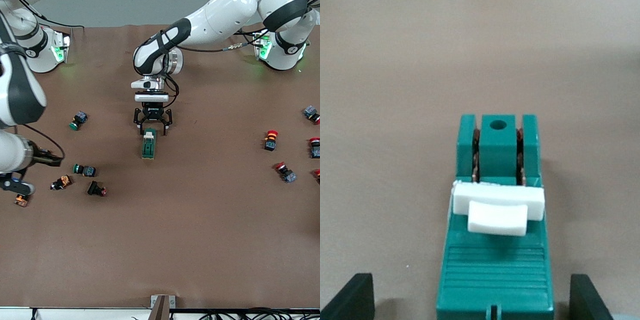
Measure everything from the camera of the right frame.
Q1. In the real world, how long is the white lever located at [497, 207]?
A1. 2.4 centimetres

Q2. Estimate the white lever located at [497, 207]'s real width, not how big it looks in the image.
a) 2.6 centimetres
b) 1.2 centimetres
A2. b)

Q3. What's the z-distance of the white lever located at [497, 207] from the camera?
a) 6.7 centimetres
b) 13.8 centimetres
c) 28.6 centimetres
A3. b)

